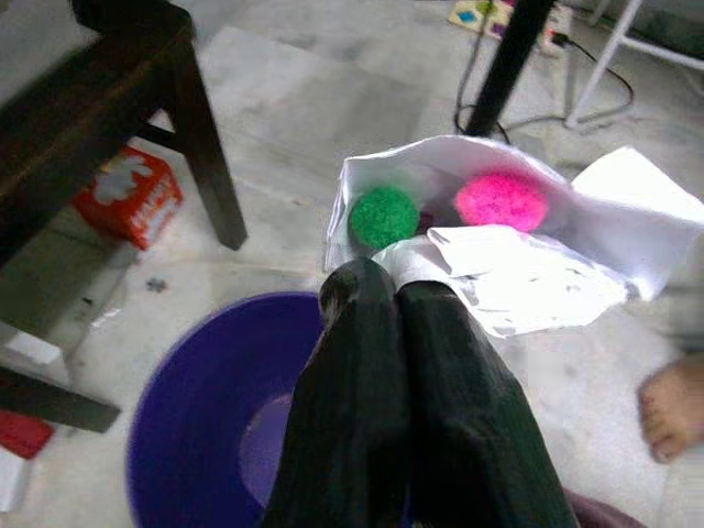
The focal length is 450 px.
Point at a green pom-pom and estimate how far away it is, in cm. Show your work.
Pixel: (383, 217)
Edge pixels: (347, 232), (412, 203)
Size in pixels = √((412 - 347)² + (232 - 203)²) = 71 px
Actual size ≈ 2.1 cm
Distance = focal length × actual size / size in pixels = 450 × 2.1 / 71 = 13.3 cm
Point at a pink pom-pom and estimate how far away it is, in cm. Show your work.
Pixel: (499, 201)
Edge pixels: (457, 194), (547, 207)
Size in pixels = √((547 - 457)² + (207 - 194)²) = 91 px
Actual size ≈ 2.5 cm
Distance = focal length × actual size / size in pixels = 450 × 2.5 / 91 = 12.4 cm
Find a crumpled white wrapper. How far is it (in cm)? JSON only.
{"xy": [518, 281], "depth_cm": 11.5}
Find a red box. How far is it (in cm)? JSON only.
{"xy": [133, 199], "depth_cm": 71.7}
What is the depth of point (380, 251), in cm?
11.2
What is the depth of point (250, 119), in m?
0.916
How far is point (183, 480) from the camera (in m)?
0.444
